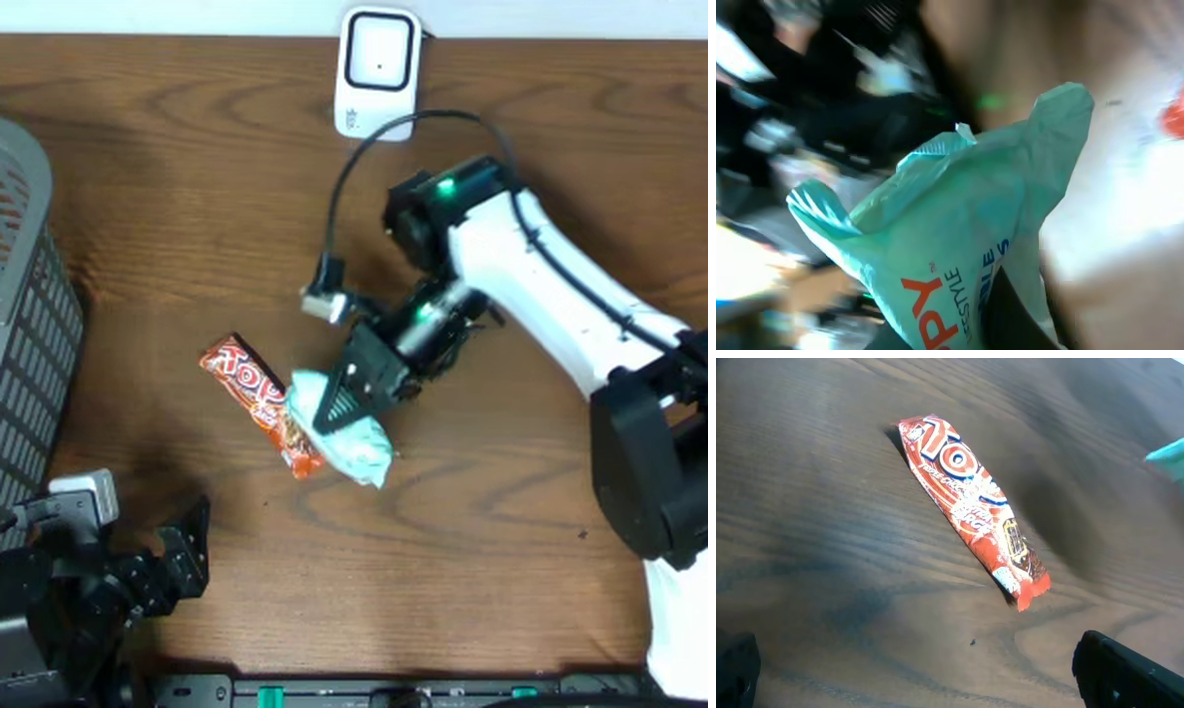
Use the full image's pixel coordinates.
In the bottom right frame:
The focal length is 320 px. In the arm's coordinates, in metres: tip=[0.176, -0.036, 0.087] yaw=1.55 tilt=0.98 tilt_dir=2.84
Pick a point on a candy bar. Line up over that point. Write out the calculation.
Candy bar: pixel (972, 507)
Spot straight below the gripper: (838, 672)
Gap right in the picture ≈ 0.081 m
Gap up in the picture ≈ 0.113 m
Picture right, in the arm's axes = (cos(yaw), sin(yaw)) = (cos(1.55), sin(1.55)) = (0.021, 1.000)
Picture up, in the arm's axes = (-sin(yaw), cos(yaw)) = (-1.000, 0.021)
Move = gap right × picture right + gap up × picture up = 0.081 × (0.021, 1.000) + 0.113 × (-1.000, 0.021) = (-0.111, 0.083) m
New position = tip + move = (0.176, -0.036) + (-0.111, 0.083) = (0.065, 0.047) m
Length of the move = √((-0.111)² + 0.083²) = 0.139 m
Already lined up (within 0.02 m)? 0.139 ≥ 0.02, so no
